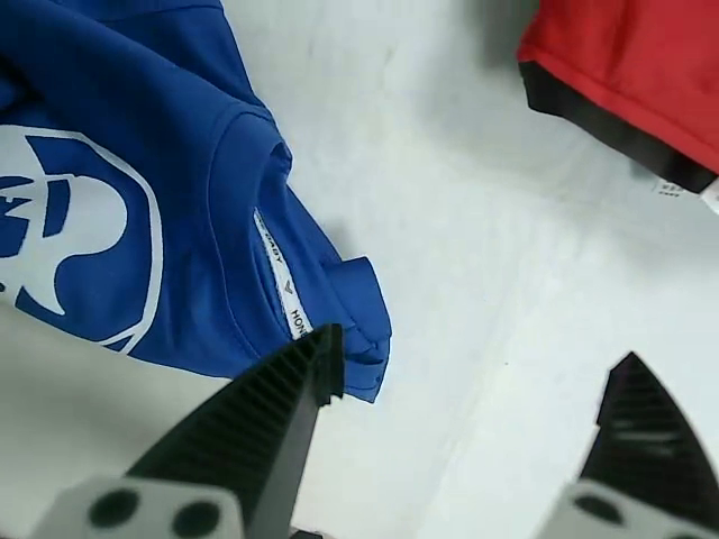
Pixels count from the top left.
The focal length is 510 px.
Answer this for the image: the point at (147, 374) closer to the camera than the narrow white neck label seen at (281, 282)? No
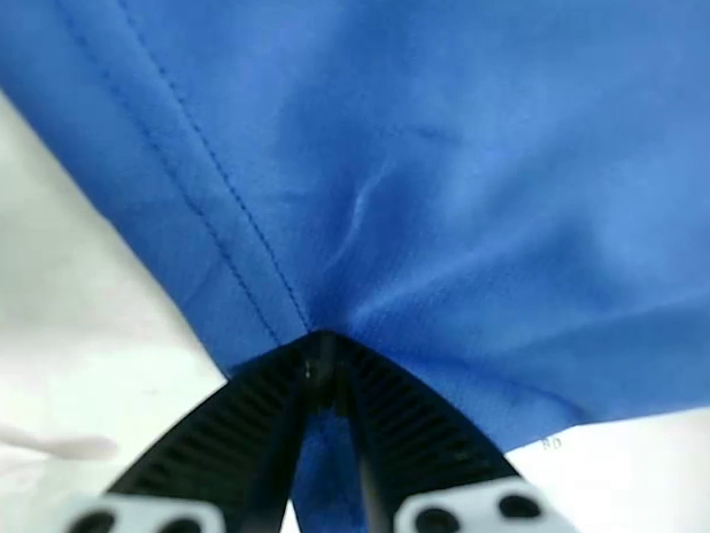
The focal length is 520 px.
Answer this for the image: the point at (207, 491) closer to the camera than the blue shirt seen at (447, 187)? Yes
